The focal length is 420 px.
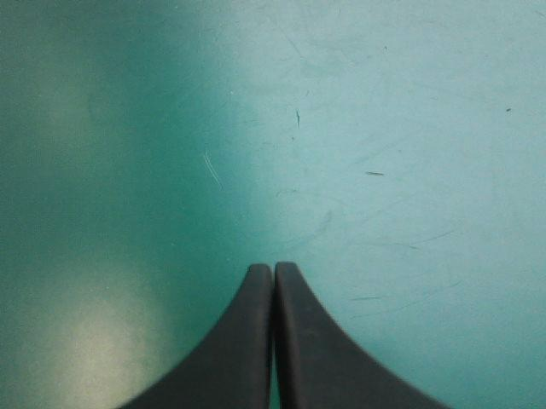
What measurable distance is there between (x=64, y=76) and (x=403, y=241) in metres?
0.198

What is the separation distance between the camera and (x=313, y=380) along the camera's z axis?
0.213 ft

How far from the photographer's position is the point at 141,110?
0.740 ft

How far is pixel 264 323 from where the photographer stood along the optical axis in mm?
86

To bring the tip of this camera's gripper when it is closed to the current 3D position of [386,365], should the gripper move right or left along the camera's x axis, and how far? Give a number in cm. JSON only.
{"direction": "right", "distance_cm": 5.2}

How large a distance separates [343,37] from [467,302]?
151 millimetres

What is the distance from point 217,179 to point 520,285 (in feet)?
0.513

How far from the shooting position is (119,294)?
0.671 ft

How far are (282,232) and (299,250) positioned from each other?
1.2 centimetres

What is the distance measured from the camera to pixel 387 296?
0.668 ft

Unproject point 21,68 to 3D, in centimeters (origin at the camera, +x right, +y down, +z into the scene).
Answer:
(-13.4, -6.3, 23.1)

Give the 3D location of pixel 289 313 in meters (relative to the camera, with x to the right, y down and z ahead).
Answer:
(0.004, 0.027, 0.088)

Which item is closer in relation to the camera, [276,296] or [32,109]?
[276,296]

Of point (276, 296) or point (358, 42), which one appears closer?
point (276, 296)

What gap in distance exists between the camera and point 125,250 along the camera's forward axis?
8.23 inches

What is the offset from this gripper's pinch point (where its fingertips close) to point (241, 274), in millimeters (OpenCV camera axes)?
(-15, 13, 86)

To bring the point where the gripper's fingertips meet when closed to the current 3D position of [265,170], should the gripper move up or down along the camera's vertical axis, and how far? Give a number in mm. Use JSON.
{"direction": "up", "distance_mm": 38}

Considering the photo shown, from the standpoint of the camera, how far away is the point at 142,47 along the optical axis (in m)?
0.234

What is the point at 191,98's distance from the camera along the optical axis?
0.744ft

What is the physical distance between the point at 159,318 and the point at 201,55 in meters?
0.139

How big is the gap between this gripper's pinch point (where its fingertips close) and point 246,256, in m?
0.089

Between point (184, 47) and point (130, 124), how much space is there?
2.06 inches

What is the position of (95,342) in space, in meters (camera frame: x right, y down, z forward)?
(-0.082, 0.075, 0.200)

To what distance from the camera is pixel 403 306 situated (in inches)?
7.98

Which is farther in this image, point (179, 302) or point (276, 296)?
point (179, 302)
